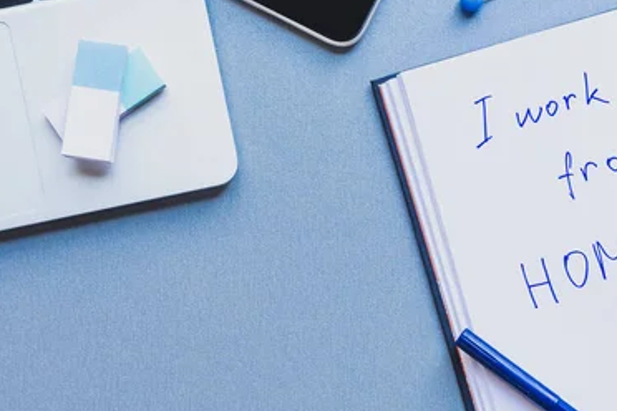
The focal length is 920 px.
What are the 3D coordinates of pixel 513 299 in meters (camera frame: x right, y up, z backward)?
(0.11, -0.05, -0.48)

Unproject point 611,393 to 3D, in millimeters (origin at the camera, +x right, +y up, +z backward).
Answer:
(160, -99, -475)

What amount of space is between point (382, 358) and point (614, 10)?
0.22 meters

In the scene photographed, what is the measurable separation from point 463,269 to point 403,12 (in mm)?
143

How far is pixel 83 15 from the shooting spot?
1.57 ft

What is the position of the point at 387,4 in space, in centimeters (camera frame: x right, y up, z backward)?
(4, 11, -50)

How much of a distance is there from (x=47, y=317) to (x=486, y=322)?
236 millimetres

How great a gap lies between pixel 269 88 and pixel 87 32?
0.10 metres

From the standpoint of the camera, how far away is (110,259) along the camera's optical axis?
50cm

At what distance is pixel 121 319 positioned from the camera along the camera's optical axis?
0.50m

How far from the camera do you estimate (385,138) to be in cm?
50

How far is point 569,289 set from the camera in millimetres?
480

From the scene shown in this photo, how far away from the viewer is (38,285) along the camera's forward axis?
501 millimetres

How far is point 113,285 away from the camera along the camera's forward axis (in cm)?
50

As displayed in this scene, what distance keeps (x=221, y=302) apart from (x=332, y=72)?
0.45 feet

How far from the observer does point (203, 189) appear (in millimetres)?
494

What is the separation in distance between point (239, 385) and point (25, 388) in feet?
0.38

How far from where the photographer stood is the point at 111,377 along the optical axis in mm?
496
